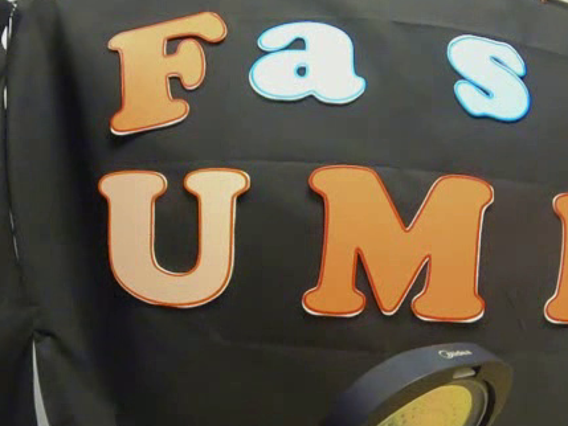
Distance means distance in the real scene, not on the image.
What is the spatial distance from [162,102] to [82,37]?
1.135ft

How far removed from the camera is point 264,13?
0.882 meters

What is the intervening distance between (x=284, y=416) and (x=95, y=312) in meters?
0.533

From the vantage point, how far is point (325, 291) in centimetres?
79.9

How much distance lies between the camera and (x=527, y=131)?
30.76 inches

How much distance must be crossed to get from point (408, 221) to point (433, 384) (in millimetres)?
505

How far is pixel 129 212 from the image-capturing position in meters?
0.877

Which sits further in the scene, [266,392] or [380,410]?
[266,392]

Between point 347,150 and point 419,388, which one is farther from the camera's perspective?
point 347,150

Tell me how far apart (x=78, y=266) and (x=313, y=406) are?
2.151ft

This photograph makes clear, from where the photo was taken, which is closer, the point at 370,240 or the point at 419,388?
the point at 419,388

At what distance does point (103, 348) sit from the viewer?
0.933 m

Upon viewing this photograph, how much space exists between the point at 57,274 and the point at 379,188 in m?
0.752

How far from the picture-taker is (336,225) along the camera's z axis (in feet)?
2.642

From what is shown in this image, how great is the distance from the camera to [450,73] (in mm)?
814

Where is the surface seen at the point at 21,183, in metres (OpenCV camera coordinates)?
(-0.624, -0.106, 0.885)

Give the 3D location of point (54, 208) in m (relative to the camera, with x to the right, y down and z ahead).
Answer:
(-0.539, -0.028, 0.903)

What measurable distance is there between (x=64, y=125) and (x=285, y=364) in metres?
0.836

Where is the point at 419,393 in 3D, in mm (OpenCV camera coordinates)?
(120, 163, 313)

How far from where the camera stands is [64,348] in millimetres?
887

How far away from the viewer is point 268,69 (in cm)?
86.4
